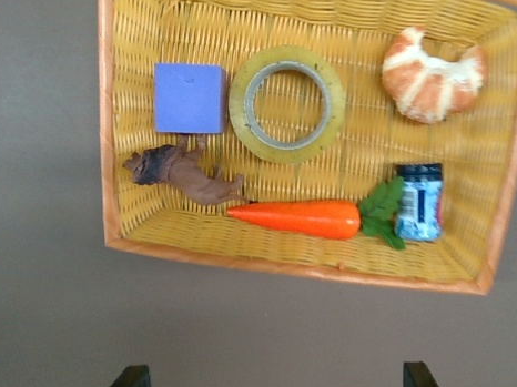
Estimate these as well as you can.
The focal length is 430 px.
Which edge of the image, right or left, is the gripper closer to than the carrot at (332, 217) is?
Answer:
left
Leave the leftmost of the two items and take the other. Which one gets taken, the purple cube at (189, 90) or the tape?
Answer:
the tape
